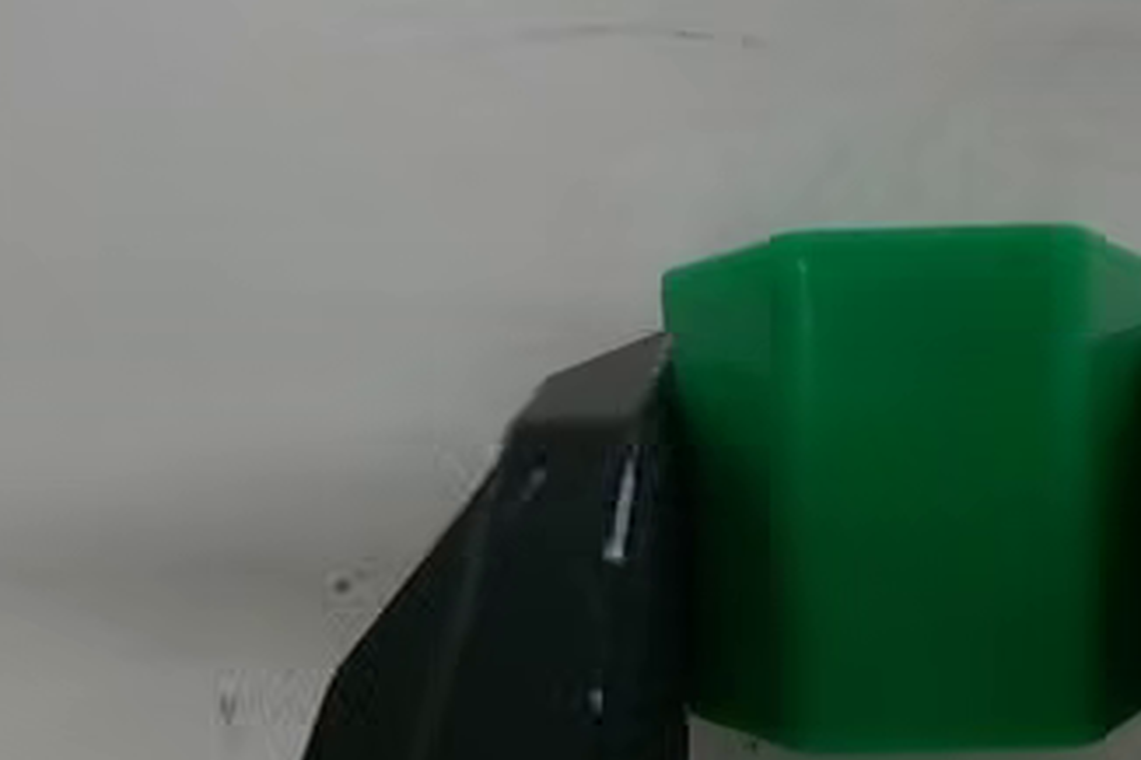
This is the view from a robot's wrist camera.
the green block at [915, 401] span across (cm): 3
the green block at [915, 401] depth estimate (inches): 3
